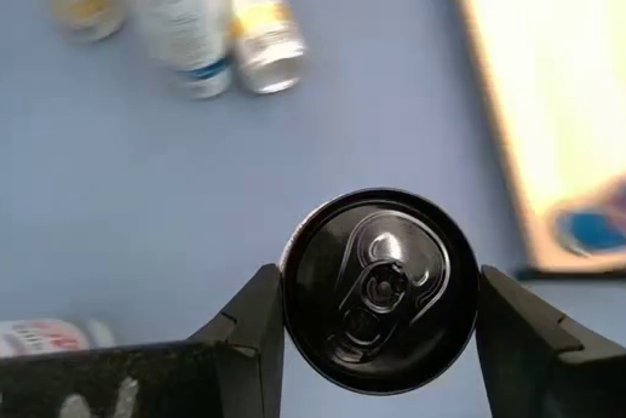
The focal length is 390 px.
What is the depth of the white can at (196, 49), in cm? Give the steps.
True size ≈ 5.7 cm
Opposite edges: (148, 49), (228, 49)
Size in pixels = 228 - 148 = 80 px
Distance from the camera = focal length * true size / size in pixels = 390 * 5.7 / 80 = 27.8 cm
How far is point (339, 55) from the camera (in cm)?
37.5
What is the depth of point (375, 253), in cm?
10.0
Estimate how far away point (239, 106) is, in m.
0.350
